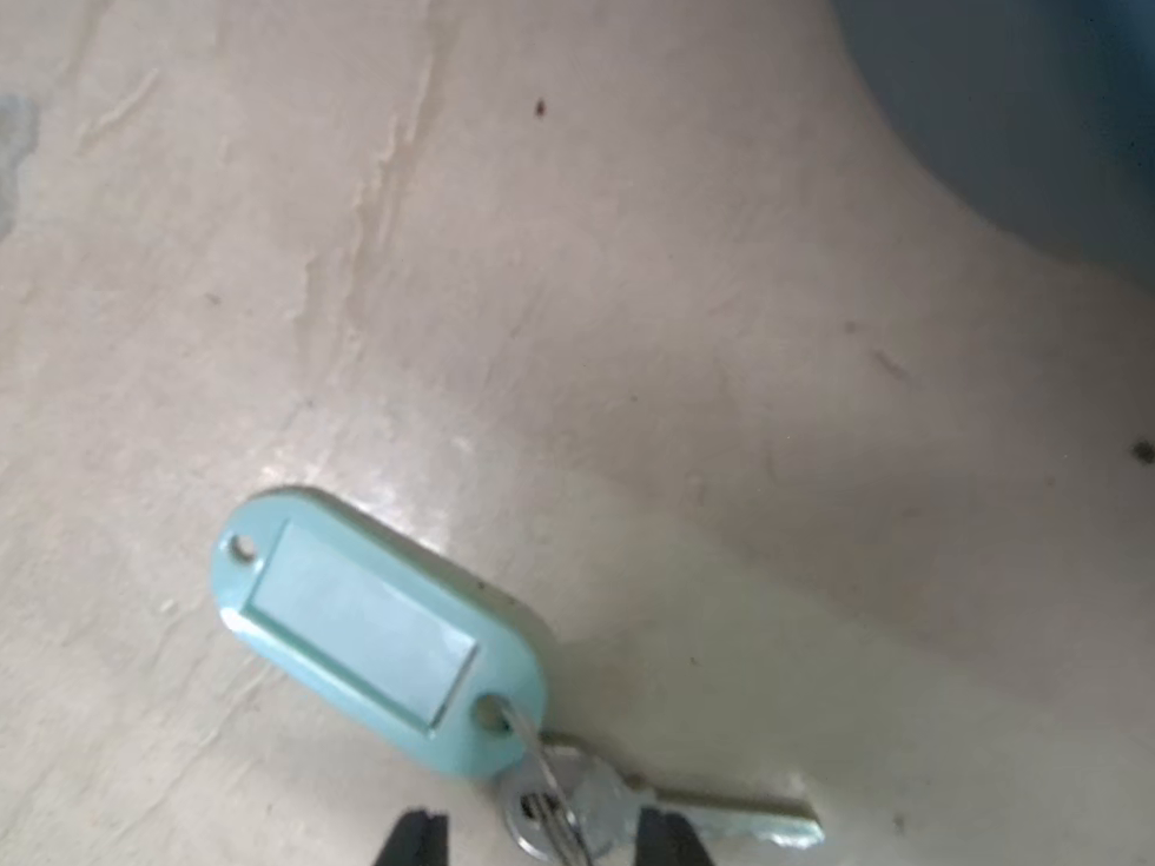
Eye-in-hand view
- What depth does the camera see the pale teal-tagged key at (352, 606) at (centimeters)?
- ~10.5 centimeters
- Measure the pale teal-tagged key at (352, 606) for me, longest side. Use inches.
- ~1.7 inches
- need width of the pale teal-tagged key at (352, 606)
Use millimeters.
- ~24 millimeters
